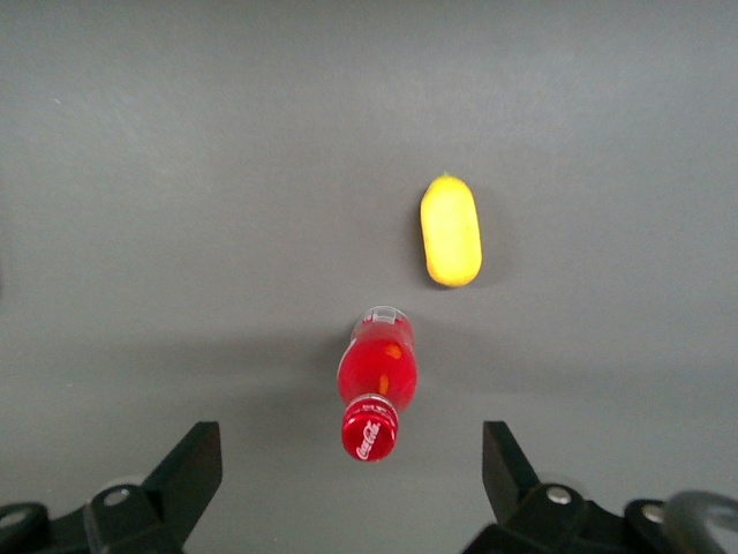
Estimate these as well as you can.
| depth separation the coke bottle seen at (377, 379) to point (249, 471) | 16.8 cm. |
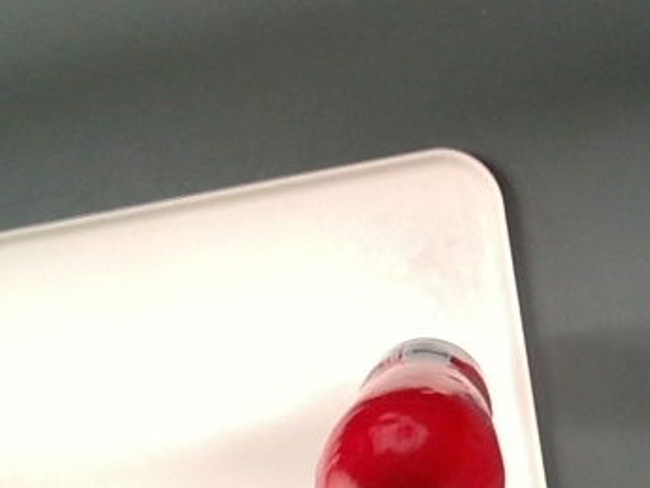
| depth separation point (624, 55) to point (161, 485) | 6.9 cm. |
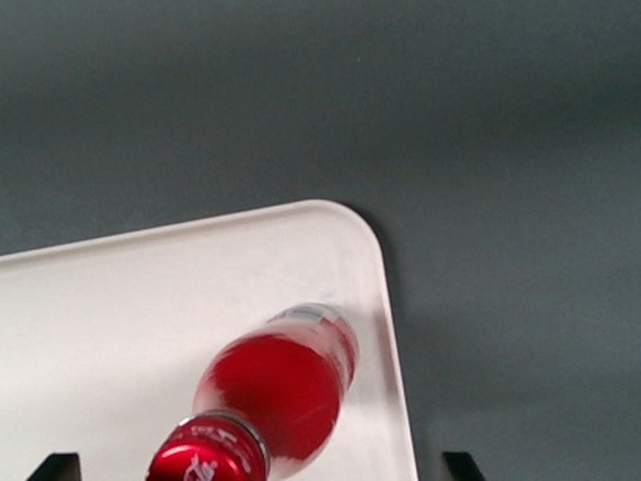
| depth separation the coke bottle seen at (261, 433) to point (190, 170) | 15.1 cm. |
